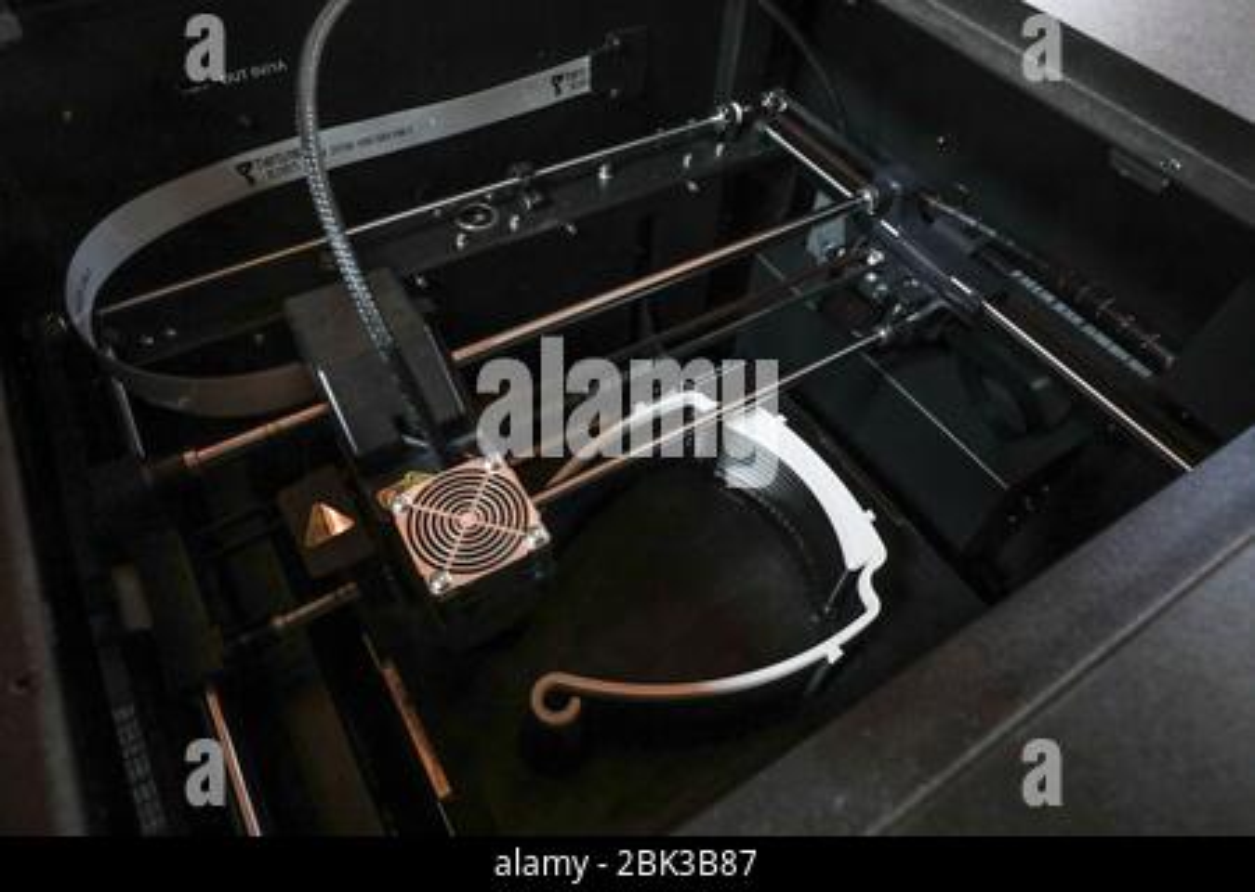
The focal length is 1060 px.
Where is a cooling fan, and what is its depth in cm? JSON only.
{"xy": [467, 525], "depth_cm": 34.5}
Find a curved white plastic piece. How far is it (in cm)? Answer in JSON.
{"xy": [840, 517], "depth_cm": 45.5}
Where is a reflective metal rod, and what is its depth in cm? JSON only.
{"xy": [416, 213], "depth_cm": 44.6}
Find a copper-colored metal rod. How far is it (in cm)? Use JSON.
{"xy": [414, 726], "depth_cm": 40.9}
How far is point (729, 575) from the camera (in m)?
0.47
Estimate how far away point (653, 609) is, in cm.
46.3
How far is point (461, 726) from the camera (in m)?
0.43
